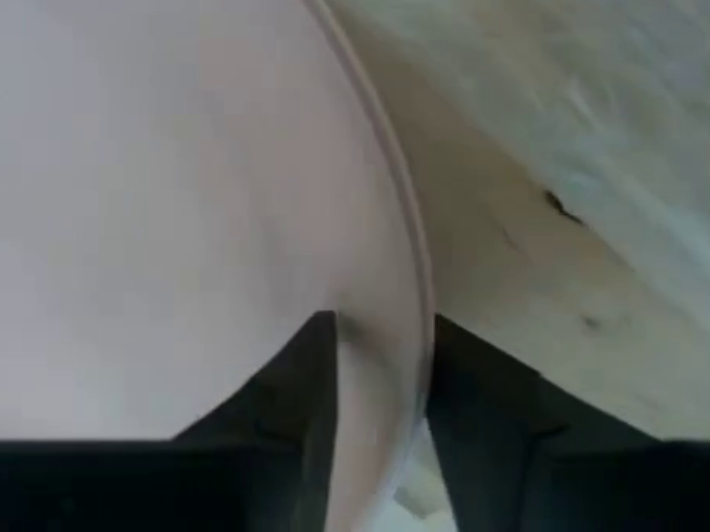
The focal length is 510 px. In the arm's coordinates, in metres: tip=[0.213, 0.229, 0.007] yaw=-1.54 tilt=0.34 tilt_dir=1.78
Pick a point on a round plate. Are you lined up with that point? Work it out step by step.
Round plate: at (116, 189)
Spot straight below the gripper: (382, 334)
Error right in the image ≈ -0.068 m
Error up in the image ≈ 0.024 m
Image right, in the arm's axes = (cos(yaw), sin(yaw)) = (cos(-1.54), sin(-1.54)) = (0.031, -1.000)
Image up, in the arm's axes = (-sin(yaw), cos(yaw)) = (1.000, 0.031)
Move = error right · image right + error up · image up = -0.068 · (0.031, -1.000) + 0.024 · (1.000, 0.031) = (0.022, 0.069) m
Goal = tip + move = (0.213, 0.229) + (0.022, 0.069) = (0.235, 0.298) m
Length of the move = √(0.022² + 0.069²) = 0.072 m
Lined up (within 0.02 m)? 0.072 ≥ 0.02, so no
